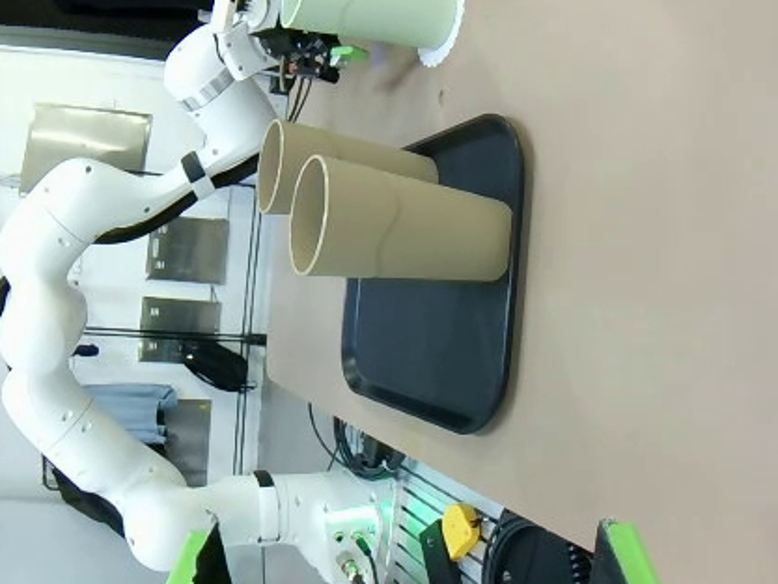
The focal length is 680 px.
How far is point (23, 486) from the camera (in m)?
3.892
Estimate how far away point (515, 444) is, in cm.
50.2
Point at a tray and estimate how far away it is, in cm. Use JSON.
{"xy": [424, 344], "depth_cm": 63.8}
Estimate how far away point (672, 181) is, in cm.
36.8
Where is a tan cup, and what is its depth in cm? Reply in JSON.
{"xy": [362, 222], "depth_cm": 44.4}
